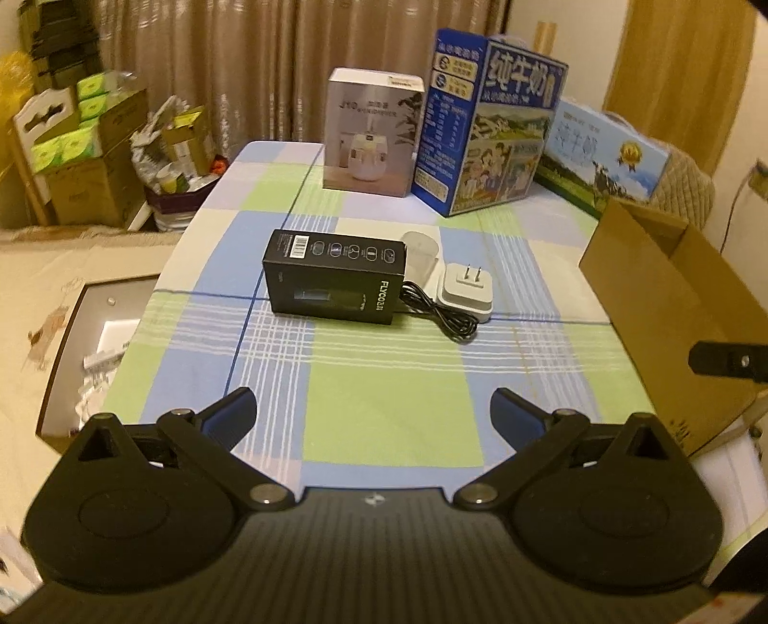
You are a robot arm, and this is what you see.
need width of the white plug
Round it. Don't use digits.
=> Six centimetres.
What distance is the white plug from the camera at? Round it. Don't use digits.
=> Thirty-eight centimetres.
length the black box @ (318, 274) please
Round it. Don't use digits.
=> Twelve centimetres.
Which is closer: the taller blue milk carton, the black box @ (318, 274)?
=> The black box.
